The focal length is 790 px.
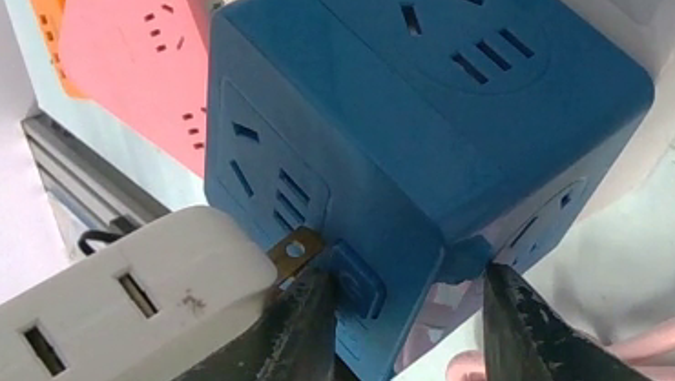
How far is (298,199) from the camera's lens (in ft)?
0.471

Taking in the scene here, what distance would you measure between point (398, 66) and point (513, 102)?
0.068 feet

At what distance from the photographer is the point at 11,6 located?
2.050 ft

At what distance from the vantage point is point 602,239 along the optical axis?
0.212 meters

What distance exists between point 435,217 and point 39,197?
0.734 m

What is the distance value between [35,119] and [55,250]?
5.70 inches

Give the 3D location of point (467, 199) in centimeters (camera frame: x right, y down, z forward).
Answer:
(2.0, 0.1, 12.0)

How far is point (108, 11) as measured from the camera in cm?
33.9

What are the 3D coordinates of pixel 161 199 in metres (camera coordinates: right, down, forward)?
(-0.111, 0.006, 0.518)

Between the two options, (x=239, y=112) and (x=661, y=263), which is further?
(x=661, y=263)

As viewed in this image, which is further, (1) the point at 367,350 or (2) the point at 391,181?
(1) the point at 367,350

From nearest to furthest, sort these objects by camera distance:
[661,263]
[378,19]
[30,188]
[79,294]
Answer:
1. [79,294]
2. [378,19]
3. [661,263]
4. [30,188]

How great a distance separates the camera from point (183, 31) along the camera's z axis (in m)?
0.307

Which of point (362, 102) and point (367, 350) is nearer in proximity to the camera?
point (362, 102)

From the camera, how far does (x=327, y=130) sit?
5.00 inches

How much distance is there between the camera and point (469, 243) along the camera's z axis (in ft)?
0.399

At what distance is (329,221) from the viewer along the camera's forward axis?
0.139 meters

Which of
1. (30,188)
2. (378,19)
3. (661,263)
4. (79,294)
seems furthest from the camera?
(30,188)

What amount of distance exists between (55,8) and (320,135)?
0.343 m

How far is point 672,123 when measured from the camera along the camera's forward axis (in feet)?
0.550

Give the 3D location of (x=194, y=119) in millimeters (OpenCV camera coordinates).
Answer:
(-57, -29, 324)

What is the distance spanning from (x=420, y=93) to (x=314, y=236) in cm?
3.2

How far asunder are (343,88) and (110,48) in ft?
0.805
